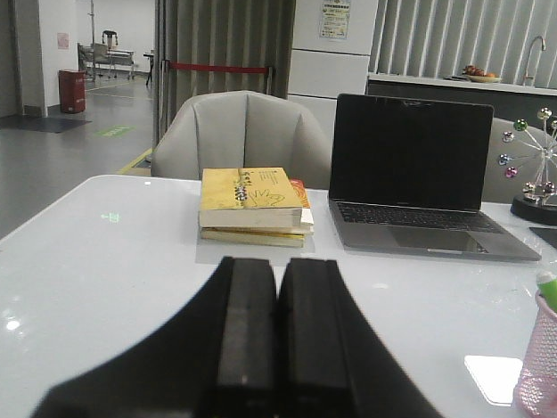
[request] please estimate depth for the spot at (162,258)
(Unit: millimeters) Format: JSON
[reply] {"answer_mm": 594}
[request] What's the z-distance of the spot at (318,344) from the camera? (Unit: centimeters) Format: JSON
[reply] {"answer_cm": 8.2}
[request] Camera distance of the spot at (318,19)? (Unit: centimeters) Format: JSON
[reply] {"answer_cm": 319.9}
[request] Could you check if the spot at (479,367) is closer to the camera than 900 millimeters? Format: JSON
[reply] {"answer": true}
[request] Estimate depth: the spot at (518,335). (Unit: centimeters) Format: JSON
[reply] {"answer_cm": 48.5}
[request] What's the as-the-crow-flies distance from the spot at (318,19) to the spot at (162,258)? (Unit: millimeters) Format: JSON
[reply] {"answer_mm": 3027}
